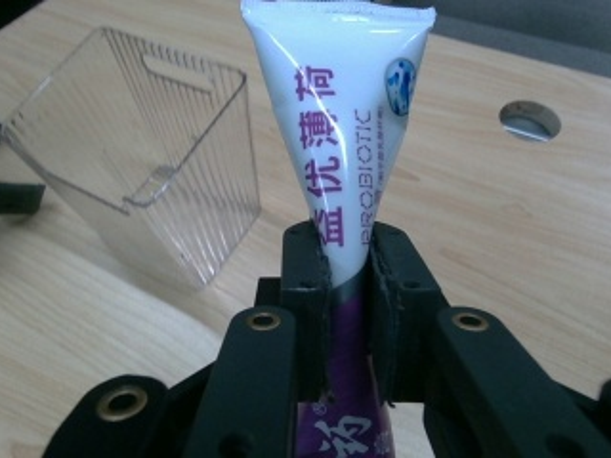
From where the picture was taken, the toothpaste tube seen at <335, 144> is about 8.0 cm away.
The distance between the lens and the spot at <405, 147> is 34.0 cm.
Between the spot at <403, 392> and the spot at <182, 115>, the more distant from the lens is the spot at <182, 115>.
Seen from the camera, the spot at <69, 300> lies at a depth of 27.9 cm.
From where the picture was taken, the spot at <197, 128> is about 27.6 cm away.
